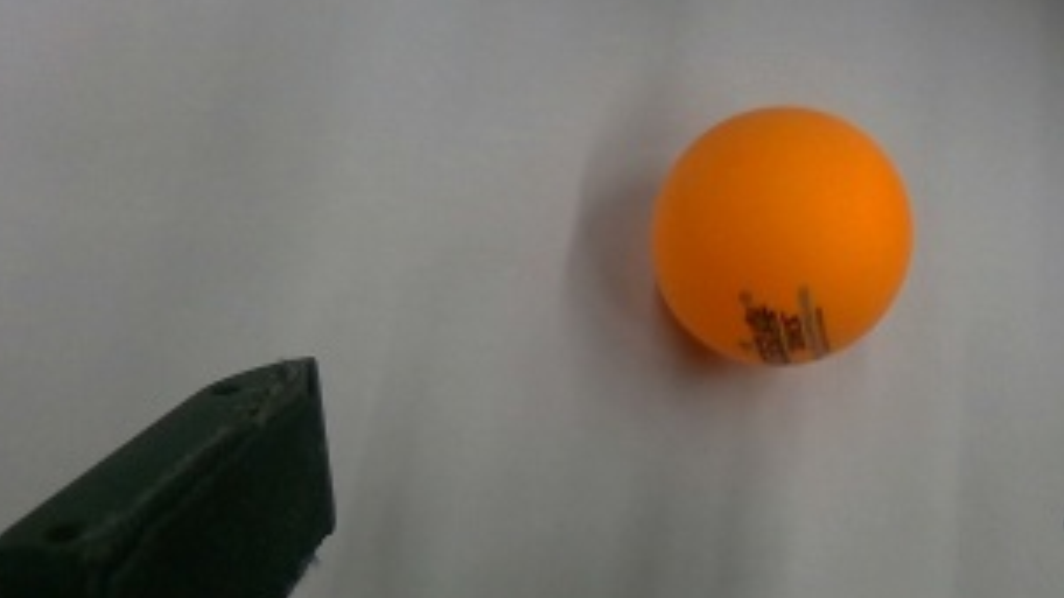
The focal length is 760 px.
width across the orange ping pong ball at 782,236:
0.04 m
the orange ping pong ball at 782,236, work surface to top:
0.04 m
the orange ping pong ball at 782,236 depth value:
0.10 m
